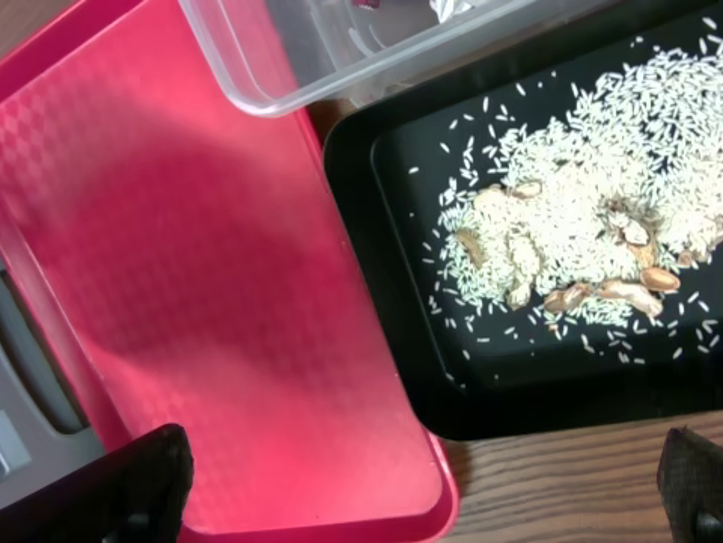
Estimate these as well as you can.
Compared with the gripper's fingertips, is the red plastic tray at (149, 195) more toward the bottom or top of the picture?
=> Top
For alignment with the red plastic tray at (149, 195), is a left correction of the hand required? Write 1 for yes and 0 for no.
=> 1
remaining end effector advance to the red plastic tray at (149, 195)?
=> About 25.5 cm
